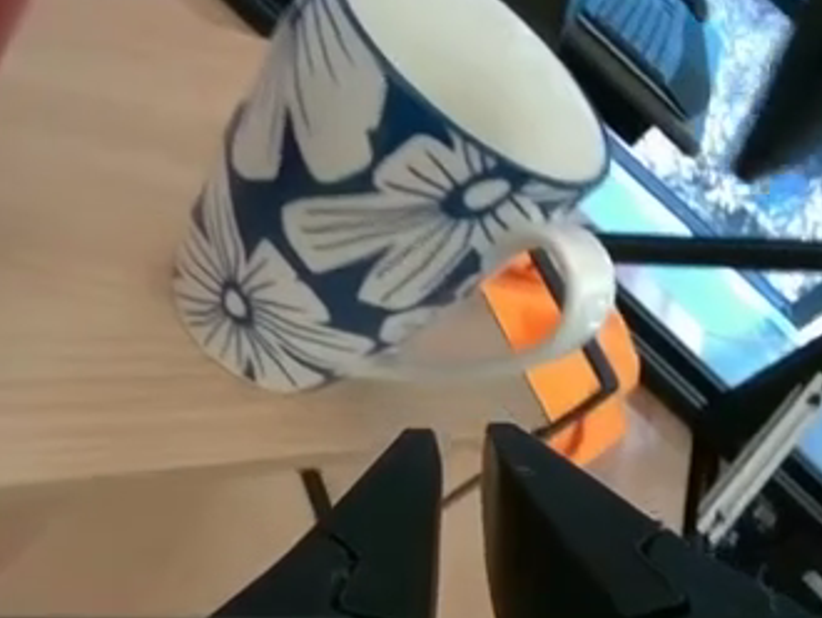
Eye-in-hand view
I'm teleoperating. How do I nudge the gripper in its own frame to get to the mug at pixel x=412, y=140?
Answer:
left 0.1 in, up 1.4 in and forward 2.7 in
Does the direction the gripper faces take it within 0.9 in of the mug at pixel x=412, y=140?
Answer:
nope
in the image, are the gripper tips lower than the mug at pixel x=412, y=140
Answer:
yep
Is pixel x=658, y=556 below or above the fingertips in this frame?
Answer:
below
